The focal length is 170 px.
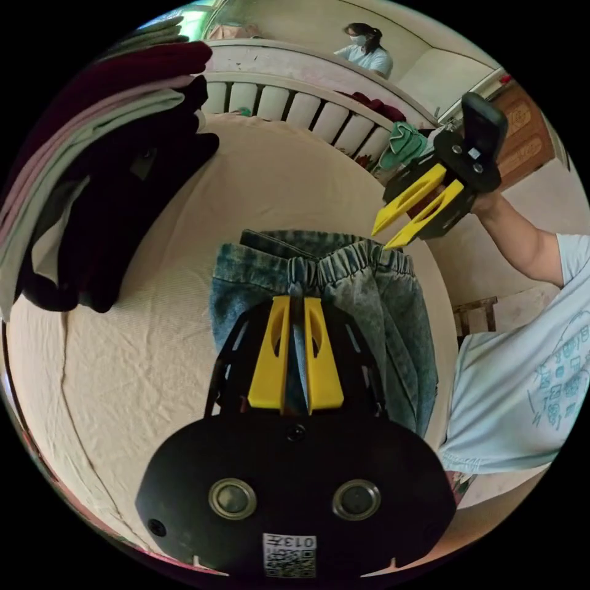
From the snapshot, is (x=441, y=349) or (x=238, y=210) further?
(x=441, y=349)

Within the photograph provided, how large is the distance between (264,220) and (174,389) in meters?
0.29

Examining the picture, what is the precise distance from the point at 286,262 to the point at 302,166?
283mm

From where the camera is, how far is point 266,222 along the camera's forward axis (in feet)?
0.87

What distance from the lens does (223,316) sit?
0.631ft

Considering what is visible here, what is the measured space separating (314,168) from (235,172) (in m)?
0.18

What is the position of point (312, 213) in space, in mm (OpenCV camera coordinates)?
(28, -161, 298)

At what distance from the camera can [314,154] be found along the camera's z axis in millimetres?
350

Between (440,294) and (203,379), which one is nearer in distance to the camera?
(203,379)

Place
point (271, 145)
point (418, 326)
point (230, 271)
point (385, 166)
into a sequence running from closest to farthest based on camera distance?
point (230, 271)
point (418, 326)
point (271, 145)
point (385, 166)

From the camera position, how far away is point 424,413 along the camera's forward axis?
214 millimetres

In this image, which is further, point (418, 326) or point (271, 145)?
point (271, 145)

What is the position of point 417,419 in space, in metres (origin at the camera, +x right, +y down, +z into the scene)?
(0.210, 0.209, 0.214)

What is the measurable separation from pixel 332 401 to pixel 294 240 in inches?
8.52

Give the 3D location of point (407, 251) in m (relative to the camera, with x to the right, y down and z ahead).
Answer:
(0.272, -0.121, 0.367)

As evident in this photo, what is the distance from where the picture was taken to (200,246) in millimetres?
223

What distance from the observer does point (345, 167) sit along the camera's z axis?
1.231 ft

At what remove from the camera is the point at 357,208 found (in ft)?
1.13

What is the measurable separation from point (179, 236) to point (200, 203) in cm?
7.0

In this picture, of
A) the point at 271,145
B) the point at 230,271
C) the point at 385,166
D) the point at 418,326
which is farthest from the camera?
the point at 385,166

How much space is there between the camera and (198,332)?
0.658 ft

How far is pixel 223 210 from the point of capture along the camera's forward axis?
0.803ft

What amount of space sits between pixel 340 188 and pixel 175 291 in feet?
1.27
